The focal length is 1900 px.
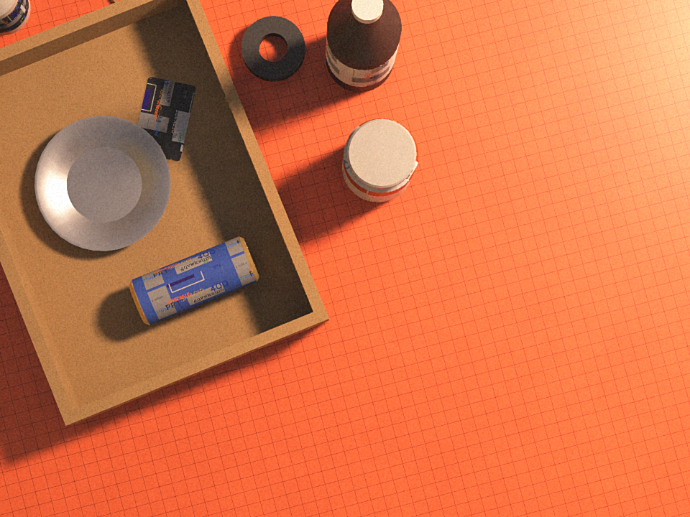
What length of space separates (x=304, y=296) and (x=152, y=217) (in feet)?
0.61

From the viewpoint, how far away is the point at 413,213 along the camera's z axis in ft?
6.89

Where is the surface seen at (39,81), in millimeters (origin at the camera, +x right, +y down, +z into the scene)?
(-337, -196, 2100)

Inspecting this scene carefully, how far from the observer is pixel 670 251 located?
210.2 cm

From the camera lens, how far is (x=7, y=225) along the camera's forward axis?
2089 mm

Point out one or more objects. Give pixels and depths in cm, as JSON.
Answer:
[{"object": "jar", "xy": [379, 159], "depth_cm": 197.2}, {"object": "card", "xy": [167, 114], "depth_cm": 209.9}]

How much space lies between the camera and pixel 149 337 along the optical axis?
2.08m

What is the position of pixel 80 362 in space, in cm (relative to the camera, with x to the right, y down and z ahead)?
(-28.9, 11.4, 208.0)

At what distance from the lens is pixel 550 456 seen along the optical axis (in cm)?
208.5

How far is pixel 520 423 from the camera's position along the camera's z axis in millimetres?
2087

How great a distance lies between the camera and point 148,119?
6.884 feet

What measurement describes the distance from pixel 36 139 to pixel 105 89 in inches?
3.70

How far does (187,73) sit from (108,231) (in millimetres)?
196

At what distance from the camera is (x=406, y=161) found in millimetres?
1972

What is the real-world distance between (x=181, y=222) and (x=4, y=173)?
7.95 inches
